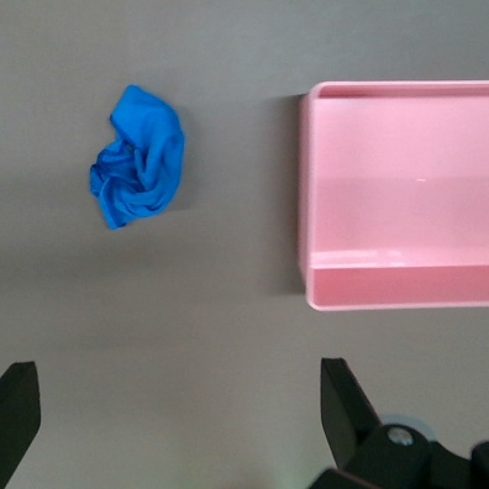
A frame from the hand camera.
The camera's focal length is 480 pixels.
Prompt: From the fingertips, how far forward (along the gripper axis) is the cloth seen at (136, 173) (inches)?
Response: Roughly 16 in.

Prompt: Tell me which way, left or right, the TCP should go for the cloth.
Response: From what I can see, left.

